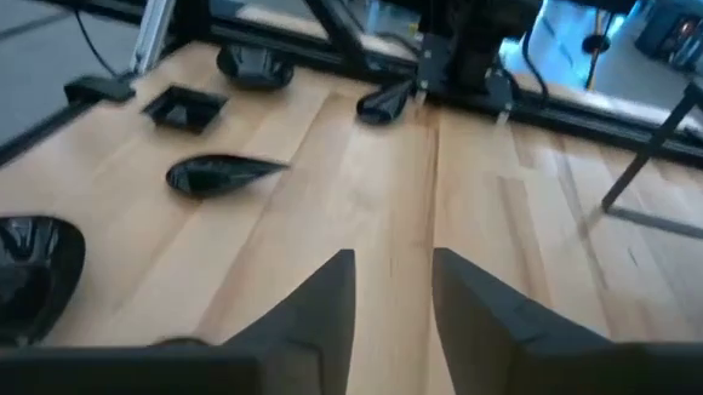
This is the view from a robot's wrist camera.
- Taking depth into account, what's the distance between the surface at (320,305) and the surface at (474,146)?
A. 40.5 centimeters
B. 168.9 centimeters
C. 82.7 centimeters
- A
- Taking depth into account, what's the distance between the surface at (326,296) and the surface at (464,85)?
A. 90.6 centimeters
B. 173.5 centimeters
C. 332.5 centimeters
D. 47.3 centimeters
- D
- Taking depth into account, what's the distance between the surface at (93,319) and the surface at (613,190)?
A. 10.1 centimeters
B. 43.9 centimeters
C. 91.4 centimeters
D. 21.1 centimeters
- B
- Find the depth of the surface at (464,85).
A. 69.8 centimeters
B. 49.3 centimeters
- B
- Which of the two, the surface at (320,305) or the surface at (474,146), is further from the camera?
A. the surface at (474,146)
B. the surface at (320,305)
- A
